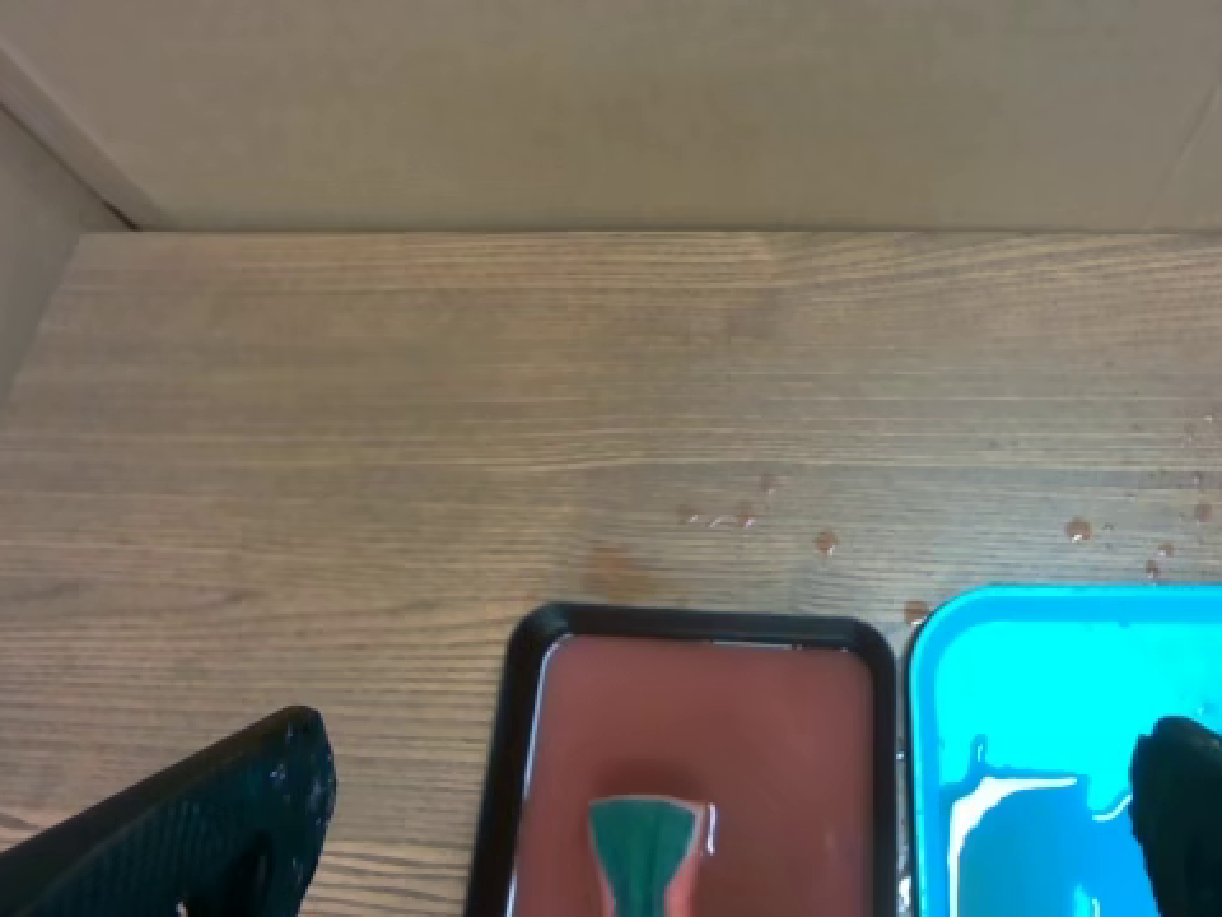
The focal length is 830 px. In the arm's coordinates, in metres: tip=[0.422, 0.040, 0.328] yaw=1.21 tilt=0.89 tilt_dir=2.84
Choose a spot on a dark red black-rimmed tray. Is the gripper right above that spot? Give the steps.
Dark red black-rimmed tray: pixel (709, 676)
Where the gripper would land: (775, 821)
Gap right in the image ≈ -0.033 m
Gap up in the image ≈ 0.069 m
Image right, in the arm's axes = (cos(yaw), sin(yaw)) = (cos(1.21), sin(1.21)) = (0.353, 0.936)
Image up, in the arm's axes = (-sin(yaw), cos(yaw)) = (-0.936, 0.353)
Move = gap right × image right + gap up × image up = -0.033 × (0.353, 0.936) + 0.069 × (-0.936, 0.353) = (-0.076, -0.007) m
Goal = tip + move = (0.422, 0.040) + (-0.076, -0.007) = (0.346, 0.033) m
Length of the move = √((-0.076)² + (-0.007)²) = 0.076 m
Lined up (within 0.02 m)? 0.076 ≥ 0.02, so no
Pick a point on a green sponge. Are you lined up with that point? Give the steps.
Green sponge: pixel (647, 849)
Where the gripper would land: (775, 821)
Gap right in the image ≈ -0.057 m
Gap up in the image ≈ -0.012 m
Image right, in the arm's axes = (cos(yaw), sin(yaw)) = (cos(1.21), sin(1.21)) = (0.353, 0.936)
Image up, in the arm's axes = (-sin(yaw), cos(yaw)) = (-0.936, 0.353)
Move = gap right × image right + gap up × image up = -0.057 × (0.353, 0.936) + (-0.012) × (-0.936, 0.353) = (-0.009, -0.058) m
Goal = tip + move = (0.422, 0.040) + (-0.009, -0.058) = (0.413, -0.018) m
Length of the move = √((-0.009)² + (-0.058)²) = 0.059 m
Lined up (within 0.02 m)? 0.059 ≥ 0.02, so no
